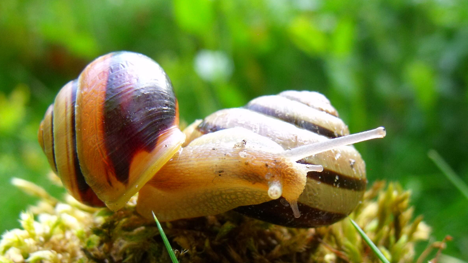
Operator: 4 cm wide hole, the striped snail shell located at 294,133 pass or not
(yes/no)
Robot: Yes
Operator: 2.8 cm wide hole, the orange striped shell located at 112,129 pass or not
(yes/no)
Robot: Yes
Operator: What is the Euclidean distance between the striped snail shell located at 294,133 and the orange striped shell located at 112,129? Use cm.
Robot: 2
